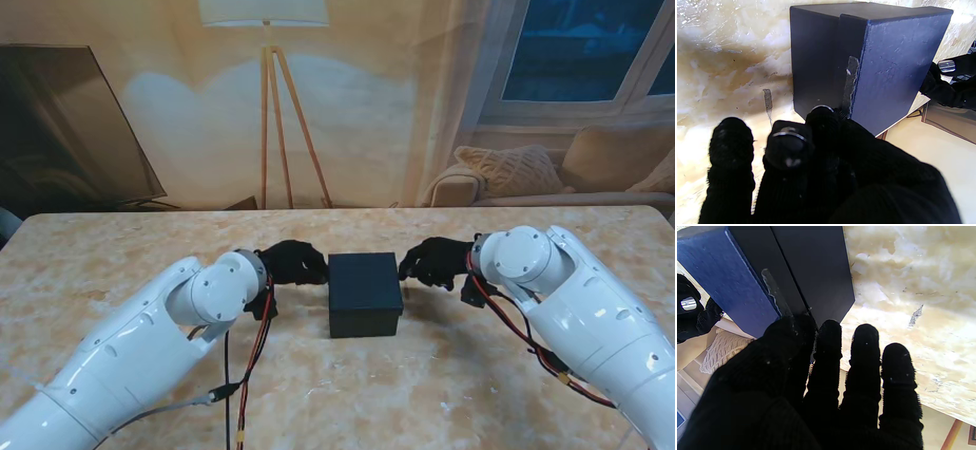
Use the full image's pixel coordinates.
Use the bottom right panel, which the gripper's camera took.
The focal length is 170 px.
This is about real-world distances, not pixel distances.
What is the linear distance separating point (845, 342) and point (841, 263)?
171mm

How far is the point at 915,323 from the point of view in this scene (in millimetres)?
203

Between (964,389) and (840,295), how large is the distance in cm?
21.9

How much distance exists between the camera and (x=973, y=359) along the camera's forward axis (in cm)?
20.3

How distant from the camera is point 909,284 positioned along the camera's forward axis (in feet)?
0.561

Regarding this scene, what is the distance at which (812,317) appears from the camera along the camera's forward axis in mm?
144

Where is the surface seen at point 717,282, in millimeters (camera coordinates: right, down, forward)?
(-92, -47, 135)

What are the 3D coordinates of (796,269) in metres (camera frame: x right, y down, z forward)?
(-0.021, -0.049, 0.119)

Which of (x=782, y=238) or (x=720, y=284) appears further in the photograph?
(x=720, y=284)

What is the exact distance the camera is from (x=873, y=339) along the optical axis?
0.129m

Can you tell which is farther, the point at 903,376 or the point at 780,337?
the point at 903,376

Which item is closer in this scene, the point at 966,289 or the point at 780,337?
the point at 780,337

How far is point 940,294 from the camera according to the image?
0.164 m

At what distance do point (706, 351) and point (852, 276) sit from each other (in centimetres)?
58.8

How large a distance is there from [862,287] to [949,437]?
333mm

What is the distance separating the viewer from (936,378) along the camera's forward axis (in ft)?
0.856

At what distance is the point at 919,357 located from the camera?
0.246 m

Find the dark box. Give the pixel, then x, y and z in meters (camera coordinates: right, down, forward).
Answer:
(757, 278), at (-0.042, -0.036, 0.100)
